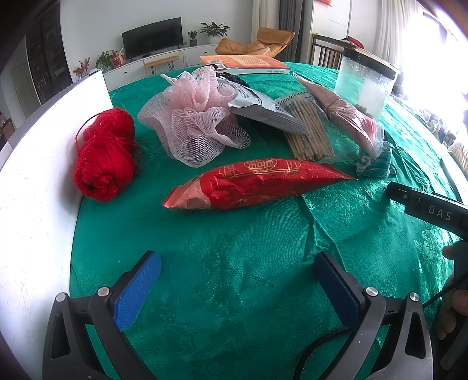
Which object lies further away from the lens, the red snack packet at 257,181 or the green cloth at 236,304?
The red snack packet
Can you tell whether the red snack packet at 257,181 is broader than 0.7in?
Yes
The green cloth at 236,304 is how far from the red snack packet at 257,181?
0.081m
